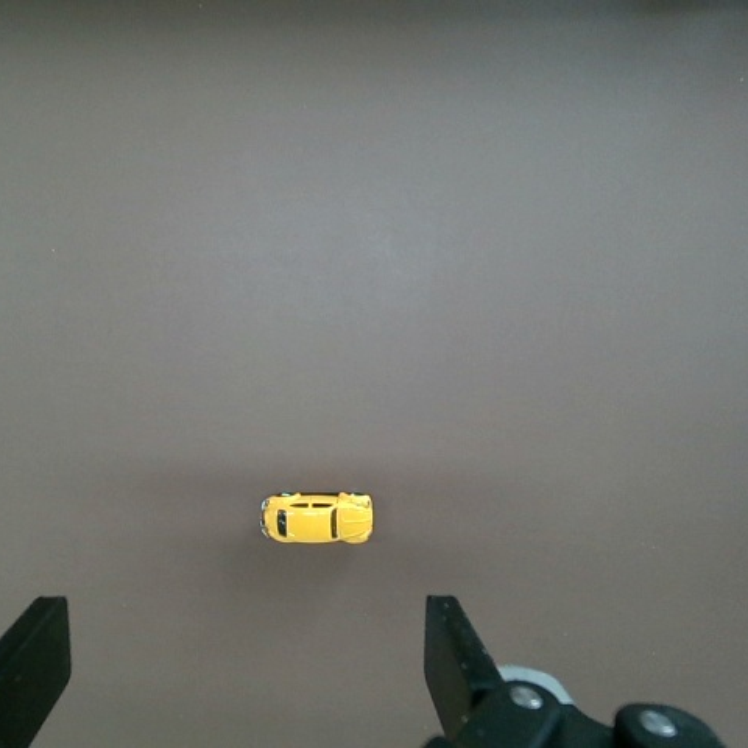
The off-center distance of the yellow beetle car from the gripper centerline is 1.6 centimetres right.
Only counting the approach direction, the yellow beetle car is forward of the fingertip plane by 40.1 centimetres.
